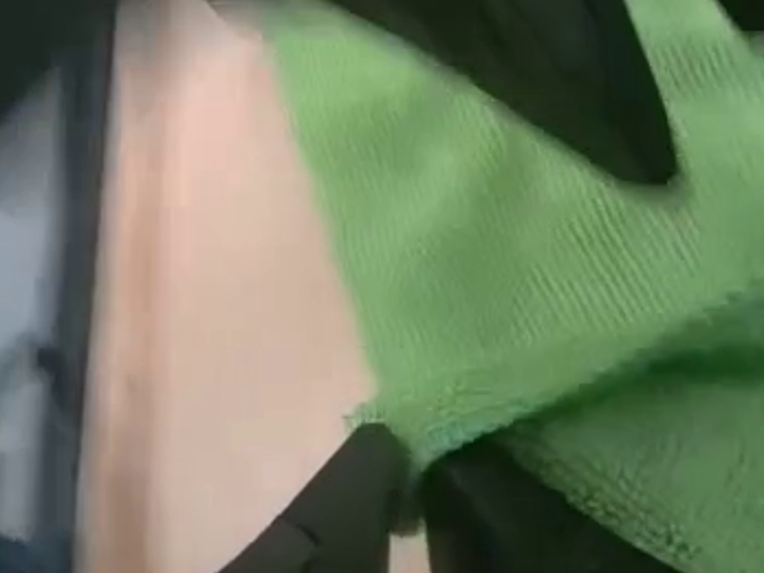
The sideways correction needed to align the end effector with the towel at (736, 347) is 6.9 centimeters right.
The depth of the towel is 14.0 centimeters.
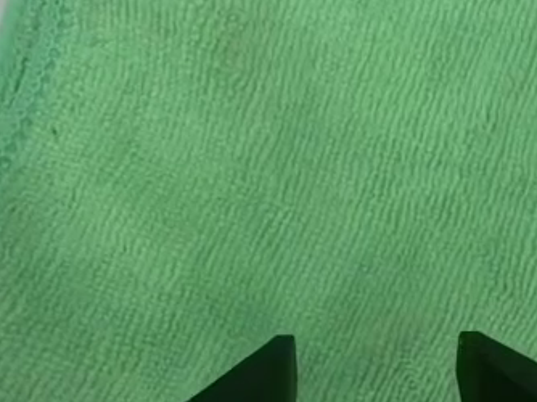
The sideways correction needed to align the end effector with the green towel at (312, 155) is 1.3 centimeters left.
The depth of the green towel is 12.3 centimeters.
